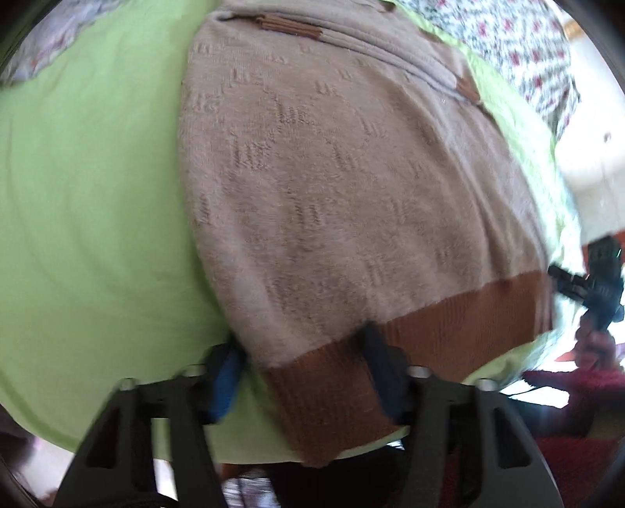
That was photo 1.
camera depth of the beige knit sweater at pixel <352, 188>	155 mm
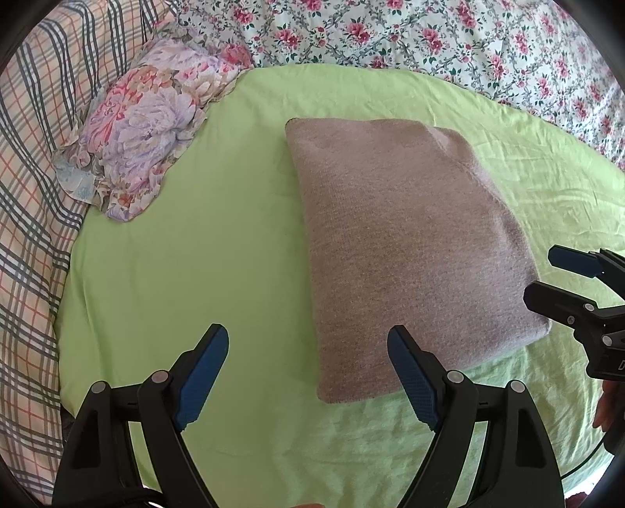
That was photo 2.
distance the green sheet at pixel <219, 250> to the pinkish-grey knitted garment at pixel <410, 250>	186 mm
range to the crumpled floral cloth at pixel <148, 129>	293 mm
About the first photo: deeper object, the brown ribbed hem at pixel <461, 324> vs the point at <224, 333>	the brown ribbed hem at pixel <461, 324>
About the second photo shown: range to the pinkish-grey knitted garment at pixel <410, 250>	160 mm
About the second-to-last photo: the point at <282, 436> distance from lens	119 mm
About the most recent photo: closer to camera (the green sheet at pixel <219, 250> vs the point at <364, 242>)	the point at <364, 242>
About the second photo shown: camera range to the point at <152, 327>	206 mm
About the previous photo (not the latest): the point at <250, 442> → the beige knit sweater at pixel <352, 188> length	176 mm
